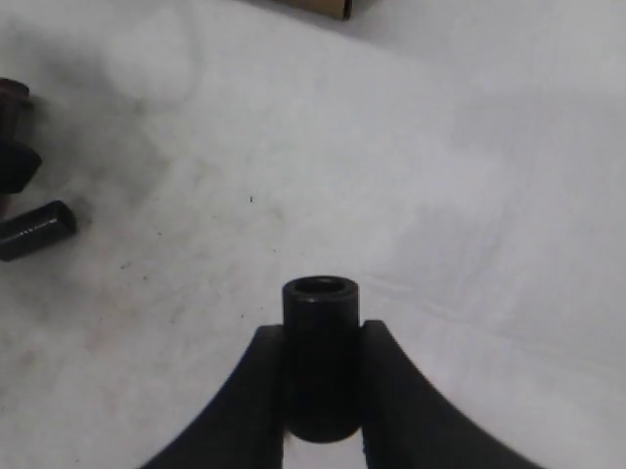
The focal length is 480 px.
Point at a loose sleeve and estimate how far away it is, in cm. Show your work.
Position in the image: (34, 230)
Edge pixels: (27, 212), (42, 249)
Apparent size = √((42 - 27)² + (249 - 212)²) = 40 px
True size ≈ 1.6 cm
Distance from the camera = focal length · true size / apparent size = 480 · 1.6 / 40 = 19.2 cm
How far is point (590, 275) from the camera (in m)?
0.205
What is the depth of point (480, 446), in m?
0.069
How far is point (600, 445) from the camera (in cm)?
19.8
